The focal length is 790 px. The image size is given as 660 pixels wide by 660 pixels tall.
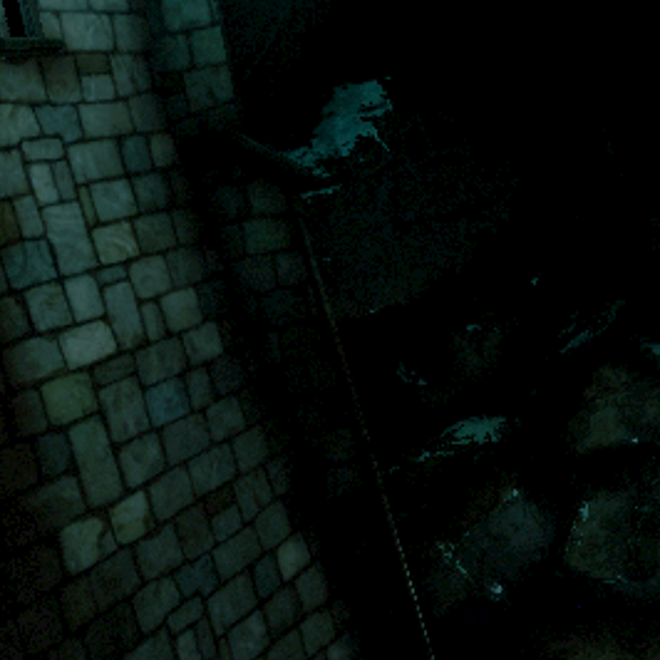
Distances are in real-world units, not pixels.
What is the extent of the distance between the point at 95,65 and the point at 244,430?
10.7ft

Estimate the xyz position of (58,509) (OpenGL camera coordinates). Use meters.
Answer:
(-1.88, -1.22, -5.30)

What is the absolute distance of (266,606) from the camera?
6675mm

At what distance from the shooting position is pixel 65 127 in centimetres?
574

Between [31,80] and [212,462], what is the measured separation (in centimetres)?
331

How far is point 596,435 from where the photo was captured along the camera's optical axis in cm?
1277

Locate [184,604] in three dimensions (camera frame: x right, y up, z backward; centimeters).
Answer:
(-113, -204, -604)

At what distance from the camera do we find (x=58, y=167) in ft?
18.6

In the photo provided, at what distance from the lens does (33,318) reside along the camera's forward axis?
5.33 metres

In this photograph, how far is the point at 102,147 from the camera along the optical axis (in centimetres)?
602

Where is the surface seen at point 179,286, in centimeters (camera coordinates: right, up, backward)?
(-127, 37, -645)

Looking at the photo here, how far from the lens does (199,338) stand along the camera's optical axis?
21.4 feet

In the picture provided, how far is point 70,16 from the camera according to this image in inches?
228

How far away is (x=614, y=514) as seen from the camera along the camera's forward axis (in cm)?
1297
